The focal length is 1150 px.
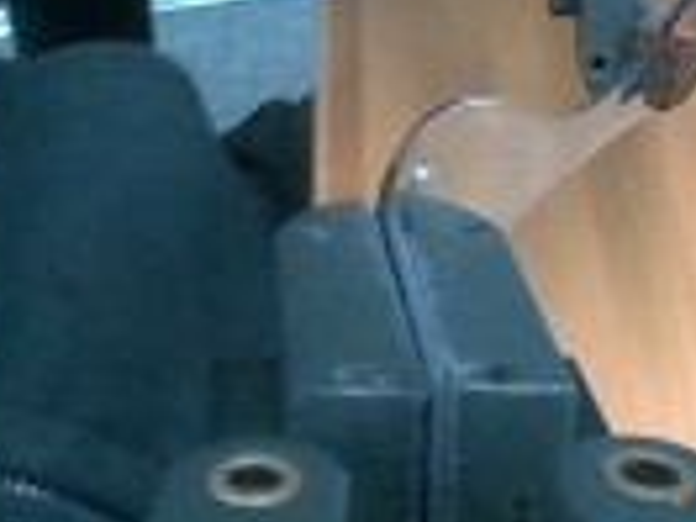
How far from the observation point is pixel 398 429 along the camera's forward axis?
83 mm

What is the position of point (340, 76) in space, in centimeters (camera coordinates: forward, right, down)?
(28.6, -0.2, -4.6)

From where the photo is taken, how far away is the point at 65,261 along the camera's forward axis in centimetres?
23.4

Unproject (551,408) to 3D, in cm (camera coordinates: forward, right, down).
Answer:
(8.3, 1.4, 1.0)

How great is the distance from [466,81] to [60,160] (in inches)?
3.94

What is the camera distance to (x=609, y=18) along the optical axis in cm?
18.3

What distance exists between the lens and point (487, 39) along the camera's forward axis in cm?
29.1

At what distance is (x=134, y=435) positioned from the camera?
212 mm

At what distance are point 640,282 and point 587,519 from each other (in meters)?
0.176

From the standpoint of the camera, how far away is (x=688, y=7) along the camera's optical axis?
189 mm

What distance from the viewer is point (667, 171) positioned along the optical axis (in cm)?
25.5

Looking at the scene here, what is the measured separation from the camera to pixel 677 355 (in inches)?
8.95

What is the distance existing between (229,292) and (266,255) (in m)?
0.024

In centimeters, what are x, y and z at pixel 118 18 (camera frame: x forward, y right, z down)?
(53.1, -10.8, -11.4)

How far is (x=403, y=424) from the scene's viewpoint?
0.083 m
